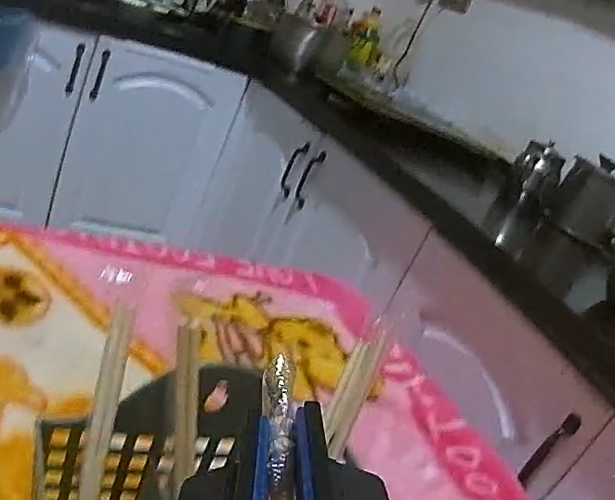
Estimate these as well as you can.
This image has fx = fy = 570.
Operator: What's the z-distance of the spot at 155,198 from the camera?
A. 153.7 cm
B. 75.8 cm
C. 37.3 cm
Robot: A
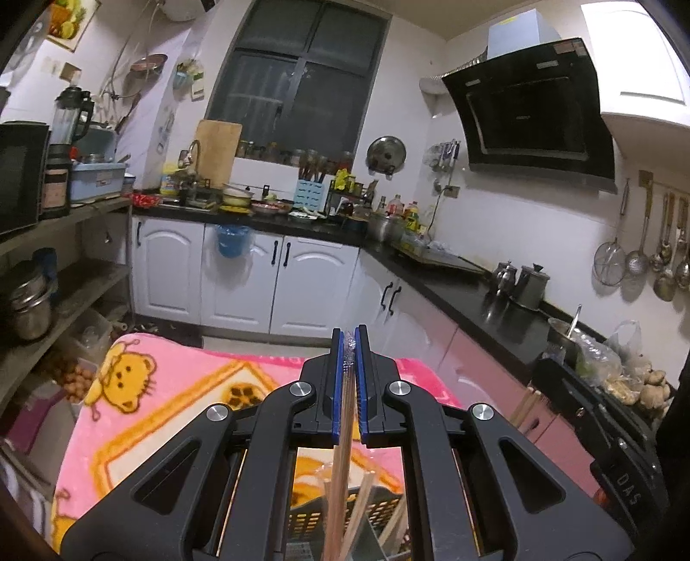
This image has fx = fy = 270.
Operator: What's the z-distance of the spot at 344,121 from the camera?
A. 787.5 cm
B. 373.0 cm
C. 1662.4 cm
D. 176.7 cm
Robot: D
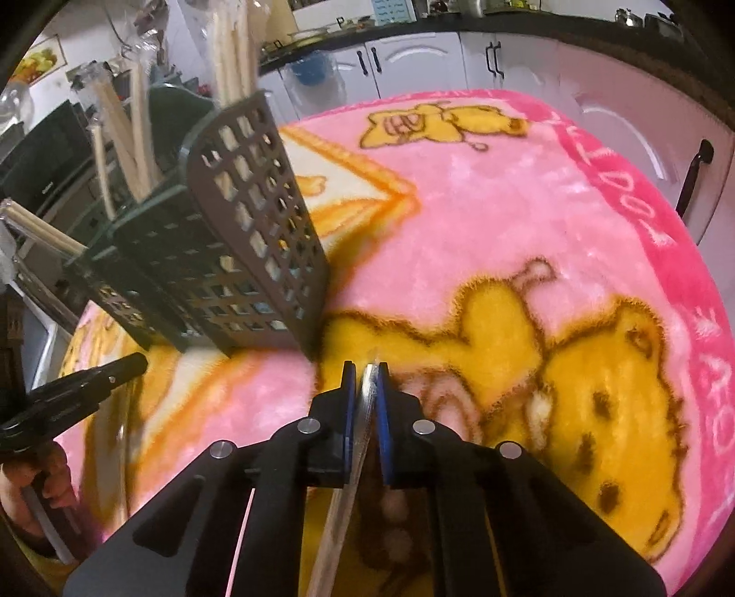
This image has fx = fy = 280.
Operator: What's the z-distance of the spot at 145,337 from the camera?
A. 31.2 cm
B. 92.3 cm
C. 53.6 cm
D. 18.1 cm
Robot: D
